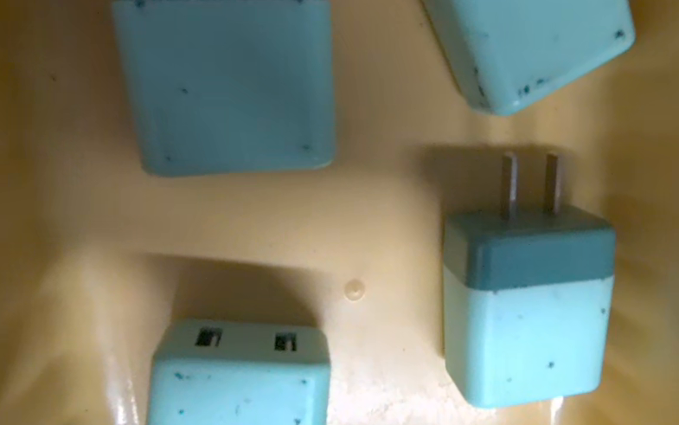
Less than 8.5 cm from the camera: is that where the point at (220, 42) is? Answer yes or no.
No
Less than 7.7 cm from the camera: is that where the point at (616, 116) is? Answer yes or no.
No
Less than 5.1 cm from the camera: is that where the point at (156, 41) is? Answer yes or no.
No
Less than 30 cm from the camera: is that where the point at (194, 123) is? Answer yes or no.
Yes
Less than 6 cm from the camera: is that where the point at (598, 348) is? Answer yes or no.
No
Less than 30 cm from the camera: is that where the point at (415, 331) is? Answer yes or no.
Yes
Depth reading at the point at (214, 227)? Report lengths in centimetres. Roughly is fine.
15 cm
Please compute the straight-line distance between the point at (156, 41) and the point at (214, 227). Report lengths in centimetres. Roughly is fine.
5 cm
